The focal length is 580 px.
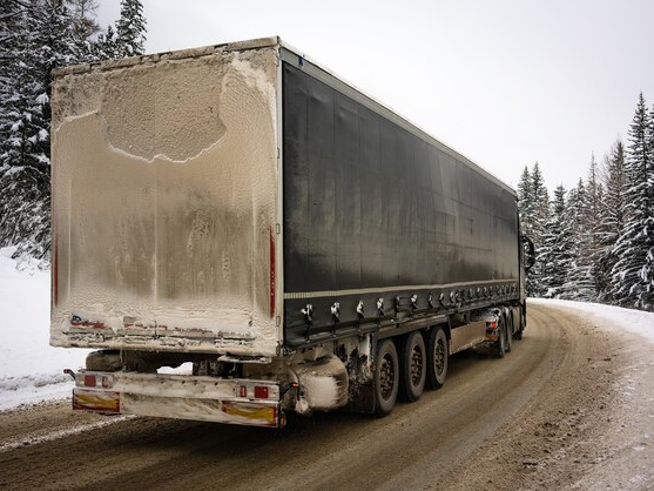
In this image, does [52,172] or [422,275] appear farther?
[422,275]

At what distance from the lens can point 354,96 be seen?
696cm

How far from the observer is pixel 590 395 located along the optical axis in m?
8.99

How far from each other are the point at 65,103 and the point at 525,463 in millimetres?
6012

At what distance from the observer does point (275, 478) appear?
523 centimetres

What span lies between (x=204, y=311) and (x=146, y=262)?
2.79 ft

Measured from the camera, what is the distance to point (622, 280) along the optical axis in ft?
130

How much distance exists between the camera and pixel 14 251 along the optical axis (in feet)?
65.7

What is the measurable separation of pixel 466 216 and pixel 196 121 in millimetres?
6965

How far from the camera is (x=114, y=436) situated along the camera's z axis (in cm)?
663

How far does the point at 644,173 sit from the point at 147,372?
41.5 m

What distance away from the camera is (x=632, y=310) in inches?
1104

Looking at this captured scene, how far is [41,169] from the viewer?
23.3 metres

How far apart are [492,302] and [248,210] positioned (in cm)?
910

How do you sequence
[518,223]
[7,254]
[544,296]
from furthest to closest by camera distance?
[544,296] → [7,254] → [518,223]

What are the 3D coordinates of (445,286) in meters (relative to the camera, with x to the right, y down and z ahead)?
(1.98, 0.68, 9.73)

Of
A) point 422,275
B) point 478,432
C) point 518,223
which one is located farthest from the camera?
point 518,223

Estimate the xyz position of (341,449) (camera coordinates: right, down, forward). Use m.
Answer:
(0.15, 2.19, 6.24)

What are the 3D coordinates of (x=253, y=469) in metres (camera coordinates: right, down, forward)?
(-0.71, 2.13, 5.51)

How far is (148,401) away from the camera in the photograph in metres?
5.81

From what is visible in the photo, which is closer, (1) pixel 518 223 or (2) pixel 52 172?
(2) pixel 52 172

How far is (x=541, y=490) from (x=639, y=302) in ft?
127

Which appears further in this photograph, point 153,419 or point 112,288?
point 153,419
